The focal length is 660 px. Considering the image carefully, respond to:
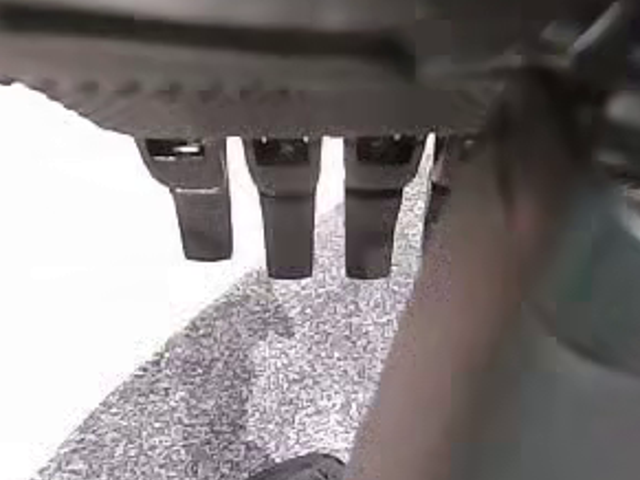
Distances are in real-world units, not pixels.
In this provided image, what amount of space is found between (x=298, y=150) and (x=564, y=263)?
8.3 cm

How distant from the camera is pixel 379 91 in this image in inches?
2.70

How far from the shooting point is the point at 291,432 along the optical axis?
58.2 centimetres

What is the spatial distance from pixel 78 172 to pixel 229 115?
1.930ft

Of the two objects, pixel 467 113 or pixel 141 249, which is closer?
pixel 467 113

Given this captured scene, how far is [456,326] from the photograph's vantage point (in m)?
0.066

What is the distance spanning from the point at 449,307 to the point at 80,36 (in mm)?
44

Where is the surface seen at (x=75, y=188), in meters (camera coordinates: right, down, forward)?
(-0.227, -0.046, 0.623)

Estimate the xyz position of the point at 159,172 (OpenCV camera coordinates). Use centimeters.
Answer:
(-3.3, -1.4, 13.9)

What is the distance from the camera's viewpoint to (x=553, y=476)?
6.2cm

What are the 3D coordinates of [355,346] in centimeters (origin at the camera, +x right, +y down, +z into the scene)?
(3.2, 10.1, 61.0)

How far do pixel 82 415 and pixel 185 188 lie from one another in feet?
1.600

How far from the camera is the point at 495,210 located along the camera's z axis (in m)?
0.063

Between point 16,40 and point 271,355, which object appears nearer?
point 16,40

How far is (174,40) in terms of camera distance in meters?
0.062

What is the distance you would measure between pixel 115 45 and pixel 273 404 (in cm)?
55.0

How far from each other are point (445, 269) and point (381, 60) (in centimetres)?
2.3

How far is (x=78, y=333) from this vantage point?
587mm

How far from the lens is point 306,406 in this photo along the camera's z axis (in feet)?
1.935

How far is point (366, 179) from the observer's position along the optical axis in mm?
144

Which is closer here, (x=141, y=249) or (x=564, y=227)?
(x=564, y=227)
